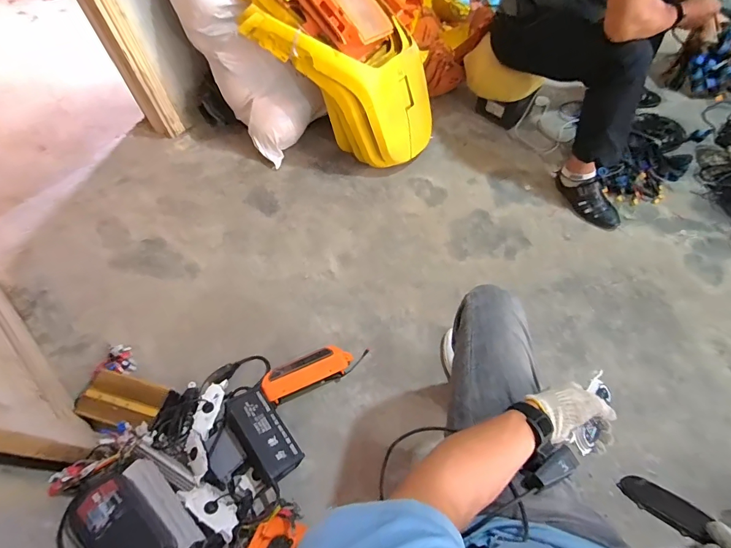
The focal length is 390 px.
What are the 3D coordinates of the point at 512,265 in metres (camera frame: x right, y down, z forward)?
(0.481, -0.027, 1.267)

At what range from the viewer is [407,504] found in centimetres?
30.5

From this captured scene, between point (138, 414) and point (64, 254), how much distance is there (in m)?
0.659

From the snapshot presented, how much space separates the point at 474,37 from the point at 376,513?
63.55 inches

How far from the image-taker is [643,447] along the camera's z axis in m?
0.961

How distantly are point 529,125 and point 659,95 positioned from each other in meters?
0.560

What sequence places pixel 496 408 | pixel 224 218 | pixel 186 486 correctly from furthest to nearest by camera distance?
pixel 224 218 > pixel 186 486 > pixel 496 408

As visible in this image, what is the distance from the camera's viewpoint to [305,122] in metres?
1.445

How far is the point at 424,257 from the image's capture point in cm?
126.8

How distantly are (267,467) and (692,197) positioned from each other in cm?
159.5

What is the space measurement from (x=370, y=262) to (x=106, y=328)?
2.711ft

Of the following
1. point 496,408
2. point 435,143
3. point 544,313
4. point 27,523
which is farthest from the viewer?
point 435,143

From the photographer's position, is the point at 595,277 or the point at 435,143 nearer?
the point at 595,277

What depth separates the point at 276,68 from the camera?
132.2 centimetres

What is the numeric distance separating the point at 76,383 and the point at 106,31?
1.089m

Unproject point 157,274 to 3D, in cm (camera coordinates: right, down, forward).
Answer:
(-66.3, 0.1, 123.1)

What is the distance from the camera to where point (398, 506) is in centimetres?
30.5

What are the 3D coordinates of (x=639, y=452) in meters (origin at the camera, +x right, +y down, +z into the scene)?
(0.683, 0.444, 0.964)

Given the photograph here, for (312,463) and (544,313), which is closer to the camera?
(312,463)

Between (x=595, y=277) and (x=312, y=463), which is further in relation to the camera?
(x=595, y=277)

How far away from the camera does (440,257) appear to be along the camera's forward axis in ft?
4.165

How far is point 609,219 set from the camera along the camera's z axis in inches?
51.33

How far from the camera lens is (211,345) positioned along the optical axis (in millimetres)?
1105
